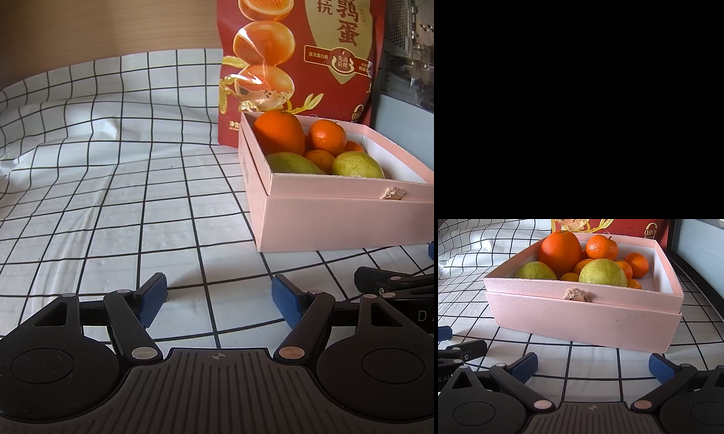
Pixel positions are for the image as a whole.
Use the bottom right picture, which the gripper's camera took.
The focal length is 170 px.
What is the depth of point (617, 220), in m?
0.264
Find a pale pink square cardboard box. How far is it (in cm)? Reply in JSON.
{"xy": [581, 320], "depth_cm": 15.0}
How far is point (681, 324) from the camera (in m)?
0.193
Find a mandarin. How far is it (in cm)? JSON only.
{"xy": [601, 247], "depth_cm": 23.0}
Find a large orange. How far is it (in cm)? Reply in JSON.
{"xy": [560, 251], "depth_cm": 23.0}
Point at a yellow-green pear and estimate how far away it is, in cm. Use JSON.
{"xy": [601, 274], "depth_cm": 17.7}
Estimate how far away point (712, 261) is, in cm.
18.9
